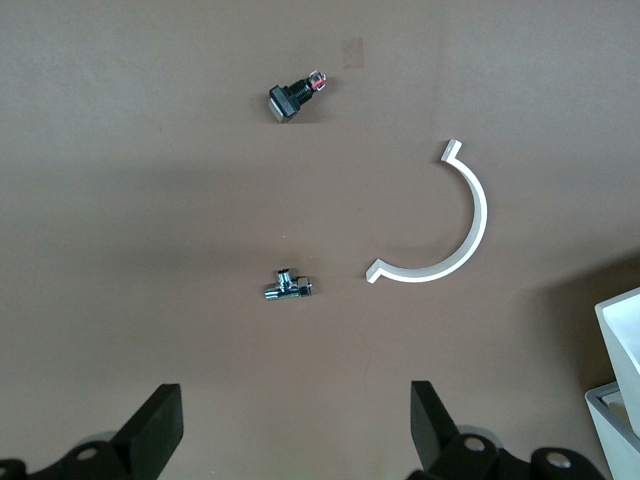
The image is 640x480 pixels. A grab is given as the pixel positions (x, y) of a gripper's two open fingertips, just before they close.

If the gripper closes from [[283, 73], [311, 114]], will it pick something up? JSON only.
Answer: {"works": true}

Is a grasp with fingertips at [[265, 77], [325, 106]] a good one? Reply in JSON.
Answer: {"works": true}

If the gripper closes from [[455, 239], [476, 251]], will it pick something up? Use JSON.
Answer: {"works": true}

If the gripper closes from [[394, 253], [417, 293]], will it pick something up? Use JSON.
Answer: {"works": false, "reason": "off_balance"}

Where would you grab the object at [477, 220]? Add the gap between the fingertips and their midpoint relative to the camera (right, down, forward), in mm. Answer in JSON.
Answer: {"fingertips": [[460, 230], [478, 250]], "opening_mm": 36, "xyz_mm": [181, -5, 478]}

